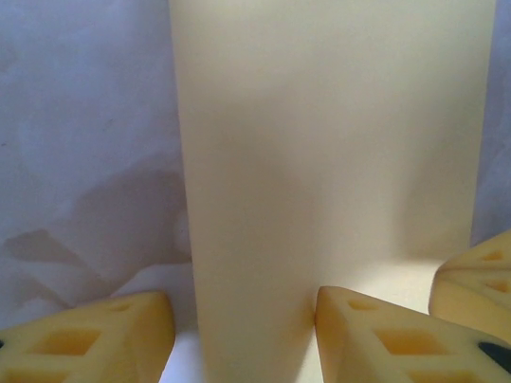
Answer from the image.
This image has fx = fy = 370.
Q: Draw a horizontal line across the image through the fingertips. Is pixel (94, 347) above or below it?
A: In the image, pixel (94, 347) is below the fingertips.
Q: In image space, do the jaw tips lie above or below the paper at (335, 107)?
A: In the picture, the jaw tips are below the paper at (335, 107).
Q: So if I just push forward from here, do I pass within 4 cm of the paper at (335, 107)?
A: No.
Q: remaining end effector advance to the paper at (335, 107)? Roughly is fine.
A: 0.02 m more.
